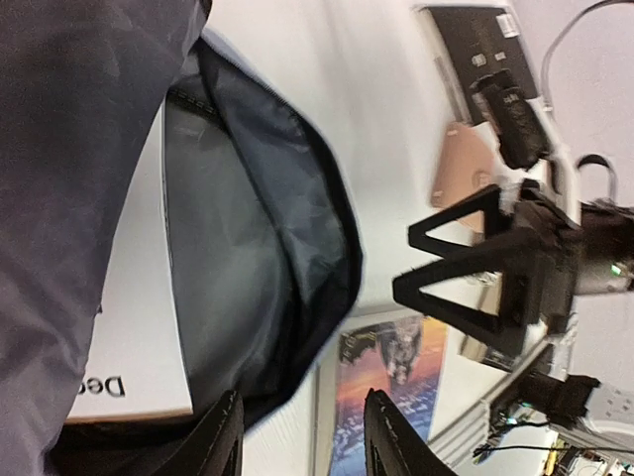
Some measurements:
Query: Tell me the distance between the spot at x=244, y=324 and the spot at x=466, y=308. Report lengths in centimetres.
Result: 14.8cm
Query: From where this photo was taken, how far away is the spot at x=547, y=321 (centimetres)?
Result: 14.4cm
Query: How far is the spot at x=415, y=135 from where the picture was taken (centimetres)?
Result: 32.6cm
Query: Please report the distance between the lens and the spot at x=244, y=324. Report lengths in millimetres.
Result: 230mm
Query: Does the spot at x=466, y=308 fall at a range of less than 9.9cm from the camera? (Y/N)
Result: N
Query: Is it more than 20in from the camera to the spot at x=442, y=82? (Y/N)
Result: N
